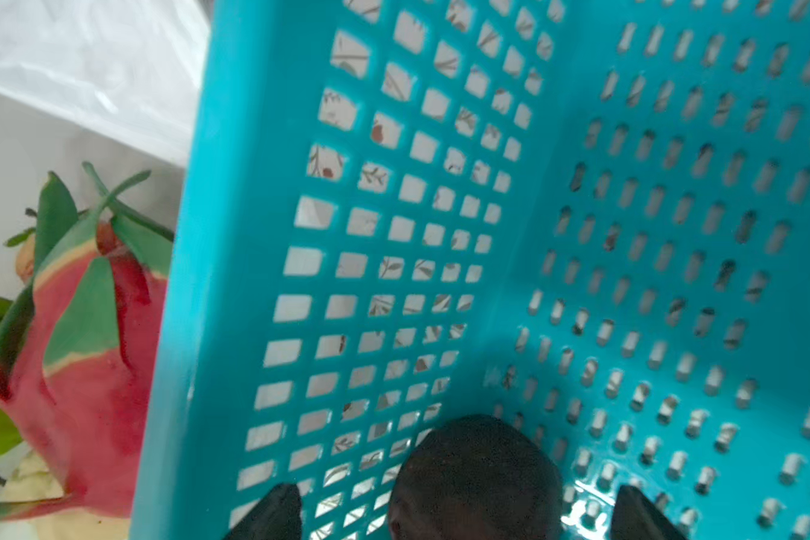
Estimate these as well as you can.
**Which direction, left or right in the image, do you nudge the near-black fruit near (470, 522) to move it nearer the red-and-green fruit near (82, 352)?**
left

**After releasing the red-and-green fruit near (82, 352), which way in the camera image should the wrist move to get to the near-black fruit near (470, 522), right or left?**
right

**If the picture were flipped upside down, would the near-black fruit near (470, 522) be above the red-and-green fruit near (82, 352)?**
yes

